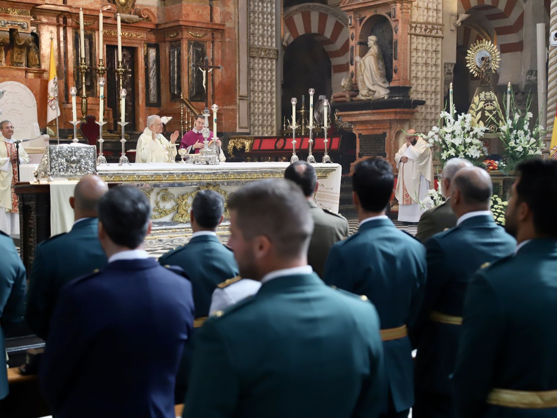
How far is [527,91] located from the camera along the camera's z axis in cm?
1851

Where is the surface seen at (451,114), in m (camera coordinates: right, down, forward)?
(1.68, -0.91, 7.13)

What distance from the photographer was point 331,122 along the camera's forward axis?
18221 millimetres

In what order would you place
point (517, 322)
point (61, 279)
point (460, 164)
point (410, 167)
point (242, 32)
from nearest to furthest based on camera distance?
point (517, 322), point (61, 279), point (460, 164), point (410, 167), point (242, 32)

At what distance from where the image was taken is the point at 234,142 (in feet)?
54.4

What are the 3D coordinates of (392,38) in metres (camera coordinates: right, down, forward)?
(2.47, -3.71, 16.02)

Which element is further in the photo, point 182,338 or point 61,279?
point 61,279

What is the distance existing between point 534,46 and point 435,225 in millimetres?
16381

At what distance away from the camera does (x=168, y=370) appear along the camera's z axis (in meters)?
2.31

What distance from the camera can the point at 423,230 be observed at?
398 cm

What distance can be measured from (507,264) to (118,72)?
8.57 meters

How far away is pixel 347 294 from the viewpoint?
1.77 meters

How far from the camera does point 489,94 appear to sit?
12314mm

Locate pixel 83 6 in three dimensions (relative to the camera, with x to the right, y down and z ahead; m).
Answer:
(-3.86, -4.03, 14.71)

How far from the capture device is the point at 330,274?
285 cm

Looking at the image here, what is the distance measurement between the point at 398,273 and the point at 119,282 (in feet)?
3.69

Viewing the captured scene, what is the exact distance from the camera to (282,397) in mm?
1601

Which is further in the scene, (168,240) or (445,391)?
(168,240)

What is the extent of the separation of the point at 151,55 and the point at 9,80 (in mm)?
3703

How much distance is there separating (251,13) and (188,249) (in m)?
15.0

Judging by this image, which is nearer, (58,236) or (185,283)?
(185,283)

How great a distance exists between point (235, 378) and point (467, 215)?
177 cm

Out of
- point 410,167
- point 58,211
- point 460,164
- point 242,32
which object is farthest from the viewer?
point 242,32
